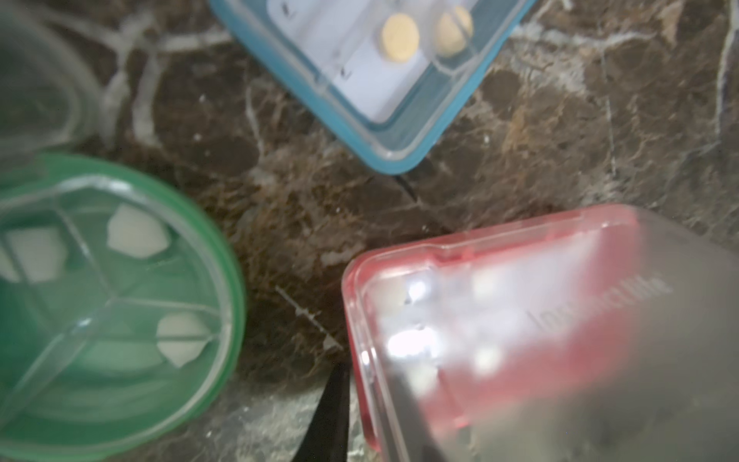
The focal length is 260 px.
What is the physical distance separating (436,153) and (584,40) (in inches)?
2.86

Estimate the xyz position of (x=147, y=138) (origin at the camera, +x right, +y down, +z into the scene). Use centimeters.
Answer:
(-6.2, -2.5, 7.3)

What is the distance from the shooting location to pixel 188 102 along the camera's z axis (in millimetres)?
74

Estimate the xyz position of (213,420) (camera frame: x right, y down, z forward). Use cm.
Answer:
(-5.5, 6.4, 9.3)

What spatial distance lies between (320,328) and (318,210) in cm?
4.1

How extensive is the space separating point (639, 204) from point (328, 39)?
0.153 meters

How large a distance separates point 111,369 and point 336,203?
0.272 feet

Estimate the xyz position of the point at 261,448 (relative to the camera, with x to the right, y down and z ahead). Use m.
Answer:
(-0.040, 0.078, 0.099)

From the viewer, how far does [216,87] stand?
75 mm

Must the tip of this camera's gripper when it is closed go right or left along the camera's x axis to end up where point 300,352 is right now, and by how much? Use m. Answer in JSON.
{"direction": "left", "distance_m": 0.024}

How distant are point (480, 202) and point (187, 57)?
105 millimetres

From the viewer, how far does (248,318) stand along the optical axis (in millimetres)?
89

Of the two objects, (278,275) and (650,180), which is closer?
(278,275)

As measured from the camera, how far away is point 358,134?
0.226ft

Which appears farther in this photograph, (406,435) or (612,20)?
(612,20)

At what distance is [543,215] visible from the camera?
11.0 cm

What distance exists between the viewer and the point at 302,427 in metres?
0.101

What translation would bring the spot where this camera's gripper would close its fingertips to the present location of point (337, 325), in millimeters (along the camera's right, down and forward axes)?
(-11, -18, 2)

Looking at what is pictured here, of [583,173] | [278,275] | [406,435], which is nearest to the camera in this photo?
[406,435]

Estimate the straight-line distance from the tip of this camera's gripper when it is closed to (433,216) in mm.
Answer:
61

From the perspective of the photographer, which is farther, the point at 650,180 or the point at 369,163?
the point at 650,180

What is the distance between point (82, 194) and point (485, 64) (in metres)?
0.109

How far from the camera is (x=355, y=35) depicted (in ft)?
0.253

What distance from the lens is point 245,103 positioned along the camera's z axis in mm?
77

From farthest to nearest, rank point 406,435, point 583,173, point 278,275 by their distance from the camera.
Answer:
point 583,173 > point 278,275 > point 406,435

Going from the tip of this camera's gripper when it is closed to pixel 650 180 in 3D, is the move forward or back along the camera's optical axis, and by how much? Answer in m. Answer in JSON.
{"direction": "forward", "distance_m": 0.025}

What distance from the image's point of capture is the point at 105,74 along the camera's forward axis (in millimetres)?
69
